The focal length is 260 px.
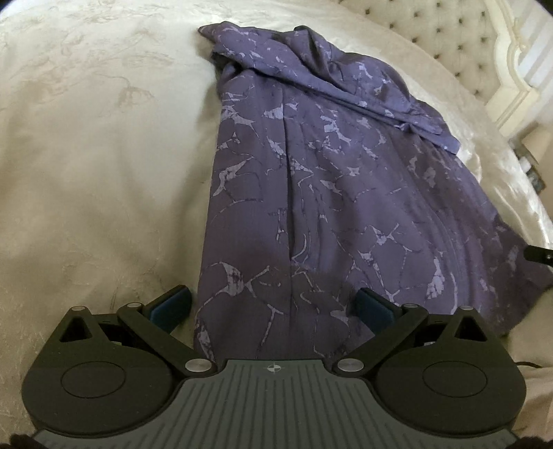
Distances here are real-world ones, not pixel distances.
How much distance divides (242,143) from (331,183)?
0.231 ft

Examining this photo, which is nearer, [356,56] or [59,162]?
[59,162]

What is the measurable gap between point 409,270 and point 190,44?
0.332 m

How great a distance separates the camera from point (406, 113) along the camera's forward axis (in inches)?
12.92

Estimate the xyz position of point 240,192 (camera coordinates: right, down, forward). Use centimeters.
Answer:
(-1.9, -2.3, 14.5)

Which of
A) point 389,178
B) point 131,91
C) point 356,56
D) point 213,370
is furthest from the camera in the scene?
point 356,56

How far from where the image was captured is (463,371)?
48 millimetres

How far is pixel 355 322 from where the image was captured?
132 millimetres

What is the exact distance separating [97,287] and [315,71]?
0.340 metres

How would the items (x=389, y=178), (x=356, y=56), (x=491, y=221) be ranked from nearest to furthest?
(x=389, y=178), (x=491, y=221), (x=356, y=56)

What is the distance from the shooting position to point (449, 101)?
682 millimetres

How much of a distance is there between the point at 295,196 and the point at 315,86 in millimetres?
176

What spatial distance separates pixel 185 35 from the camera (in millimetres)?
252

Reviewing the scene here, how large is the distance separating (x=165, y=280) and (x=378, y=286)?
125 millimetres

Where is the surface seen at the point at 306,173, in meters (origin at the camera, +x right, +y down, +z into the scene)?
(0.023, -0.042, 0.180)

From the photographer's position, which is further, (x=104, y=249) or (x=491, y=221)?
(x=491, y=221)

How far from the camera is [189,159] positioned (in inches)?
6.29

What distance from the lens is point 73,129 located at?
5.09 inches

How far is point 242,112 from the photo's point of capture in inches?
7.18

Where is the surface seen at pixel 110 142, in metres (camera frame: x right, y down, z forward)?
(-0.109, -0.061, 0.139)

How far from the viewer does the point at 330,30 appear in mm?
599

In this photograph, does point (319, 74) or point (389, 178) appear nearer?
point (389, 178)

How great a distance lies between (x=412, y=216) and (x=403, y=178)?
5.4 cm
